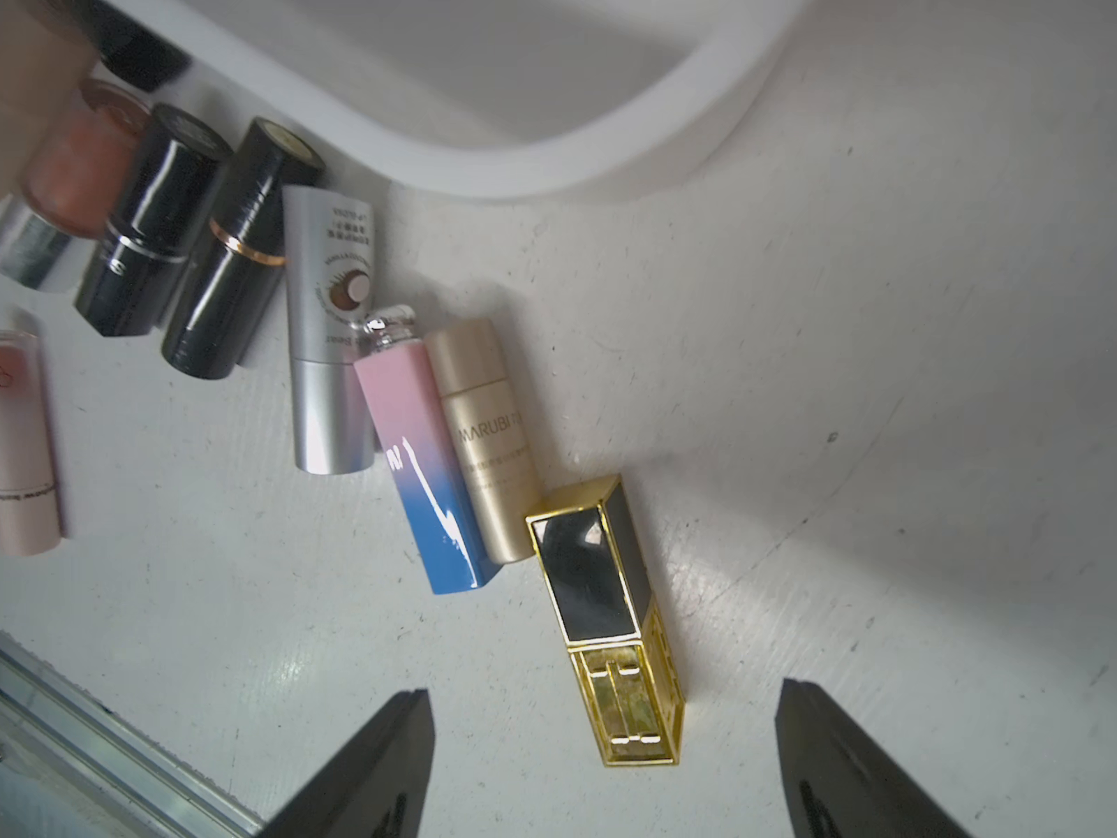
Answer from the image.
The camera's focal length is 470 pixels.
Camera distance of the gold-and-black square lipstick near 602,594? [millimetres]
around 128 mm
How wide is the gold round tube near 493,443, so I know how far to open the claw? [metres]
around 0.021 m
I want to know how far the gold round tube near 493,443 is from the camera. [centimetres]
around 13.3 cm
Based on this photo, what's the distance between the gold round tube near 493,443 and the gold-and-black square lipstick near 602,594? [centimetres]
around 5.0 cm
